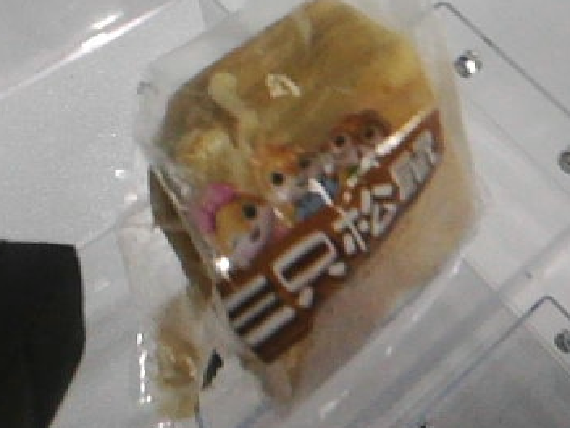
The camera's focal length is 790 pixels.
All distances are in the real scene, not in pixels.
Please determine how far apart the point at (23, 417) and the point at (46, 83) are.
I'd say 31.6 cm.
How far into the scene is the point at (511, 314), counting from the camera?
Around 33.3 cm.
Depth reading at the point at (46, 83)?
I'd estimate 38.0 cm.
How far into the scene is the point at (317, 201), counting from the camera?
Depth: 15.3 cm.
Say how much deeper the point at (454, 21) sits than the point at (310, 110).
Depth difference is 23.8 cm.
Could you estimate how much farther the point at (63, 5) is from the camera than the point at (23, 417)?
Around 6.4 cm, I think.
